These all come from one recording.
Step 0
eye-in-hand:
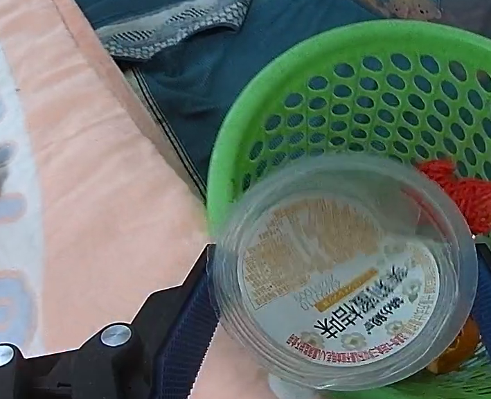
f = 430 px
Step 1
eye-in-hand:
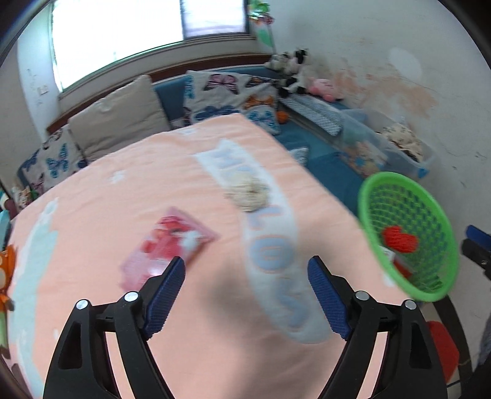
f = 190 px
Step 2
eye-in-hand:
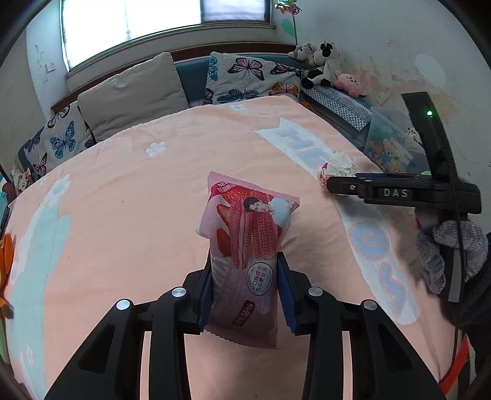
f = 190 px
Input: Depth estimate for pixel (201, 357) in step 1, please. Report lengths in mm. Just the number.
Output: 144
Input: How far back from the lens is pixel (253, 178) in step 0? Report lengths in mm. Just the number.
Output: 254
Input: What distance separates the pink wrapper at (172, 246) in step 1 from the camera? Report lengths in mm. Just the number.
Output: 201
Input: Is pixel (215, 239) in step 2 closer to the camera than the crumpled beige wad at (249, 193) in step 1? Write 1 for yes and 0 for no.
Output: 1
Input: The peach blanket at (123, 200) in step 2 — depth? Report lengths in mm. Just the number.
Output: 227
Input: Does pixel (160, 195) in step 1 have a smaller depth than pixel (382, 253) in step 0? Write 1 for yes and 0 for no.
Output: 0
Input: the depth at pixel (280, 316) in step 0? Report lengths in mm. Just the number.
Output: 107
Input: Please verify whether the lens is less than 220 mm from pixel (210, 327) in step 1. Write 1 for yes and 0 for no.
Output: 1
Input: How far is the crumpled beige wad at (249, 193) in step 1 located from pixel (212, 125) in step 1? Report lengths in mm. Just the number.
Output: 305
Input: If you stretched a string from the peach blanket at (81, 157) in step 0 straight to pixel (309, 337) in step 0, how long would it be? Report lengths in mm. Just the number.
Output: 194
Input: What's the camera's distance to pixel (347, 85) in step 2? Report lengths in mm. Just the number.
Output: 821
